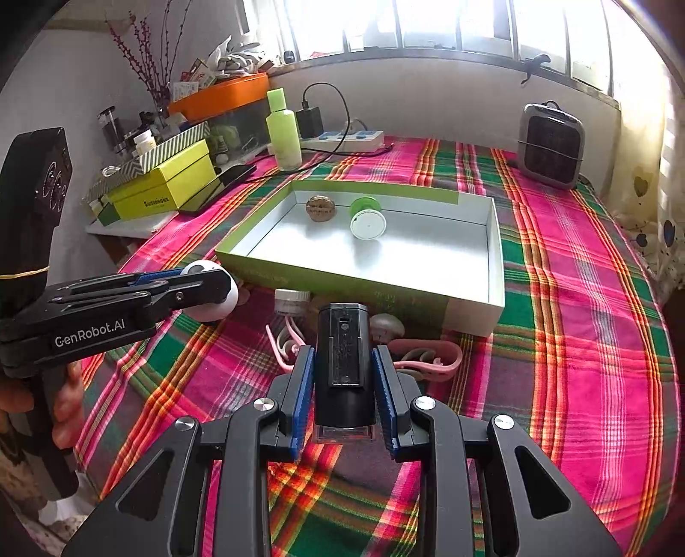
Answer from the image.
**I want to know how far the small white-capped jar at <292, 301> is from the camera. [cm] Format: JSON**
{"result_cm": 18.7}

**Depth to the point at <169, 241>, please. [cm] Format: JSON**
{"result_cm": 33.7}

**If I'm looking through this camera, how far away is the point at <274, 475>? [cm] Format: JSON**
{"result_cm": 12.4}

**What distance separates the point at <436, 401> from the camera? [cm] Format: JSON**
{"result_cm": 7.7}

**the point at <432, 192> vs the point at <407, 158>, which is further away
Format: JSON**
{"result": "point at <407, 158>"}

